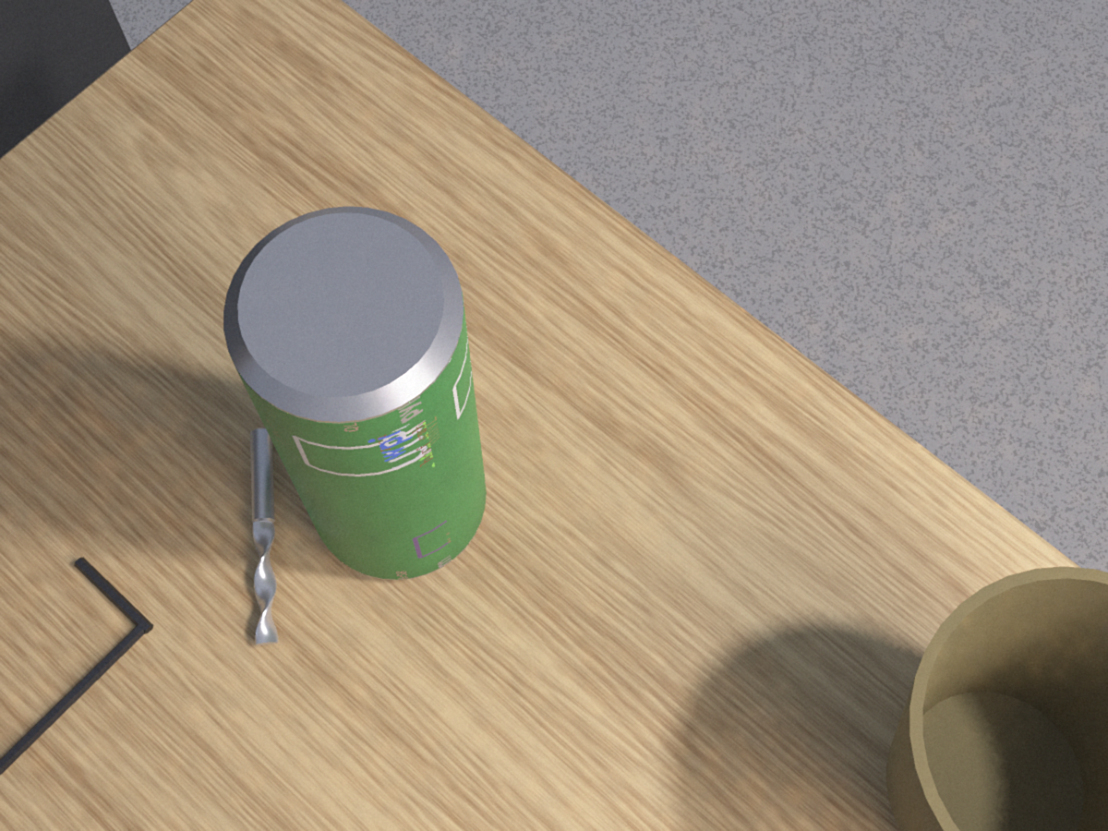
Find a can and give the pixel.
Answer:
[364,384]

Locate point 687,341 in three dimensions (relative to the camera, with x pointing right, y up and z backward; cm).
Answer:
(4.3, 2.4, -45.4)

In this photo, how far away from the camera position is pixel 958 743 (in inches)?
15.84

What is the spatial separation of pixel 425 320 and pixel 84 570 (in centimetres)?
17.3

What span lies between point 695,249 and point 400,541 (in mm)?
954

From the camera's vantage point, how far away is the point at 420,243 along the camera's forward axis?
1.033 feet

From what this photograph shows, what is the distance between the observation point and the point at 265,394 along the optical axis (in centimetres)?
30.4

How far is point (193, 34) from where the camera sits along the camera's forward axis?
498mm

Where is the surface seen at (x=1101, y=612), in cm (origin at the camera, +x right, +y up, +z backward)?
(13.6, -4.9, -35.3)

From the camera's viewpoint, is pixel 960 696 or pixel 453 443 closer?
pixel 453 443

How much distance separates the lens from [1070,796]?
397 mm

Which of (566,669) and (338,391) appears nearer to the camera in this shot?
(338,391)

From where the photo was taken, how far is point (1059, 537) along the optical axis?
120.2 centimetres

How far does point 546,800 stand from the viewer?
400 millimetres

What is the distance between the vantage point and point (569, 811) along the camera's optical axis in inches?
15.70

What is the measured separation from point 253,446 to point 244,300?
13.1 cm

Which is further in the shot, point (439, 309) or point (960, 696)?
point (960, 696)

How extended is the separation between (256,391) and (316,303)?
0.076ft
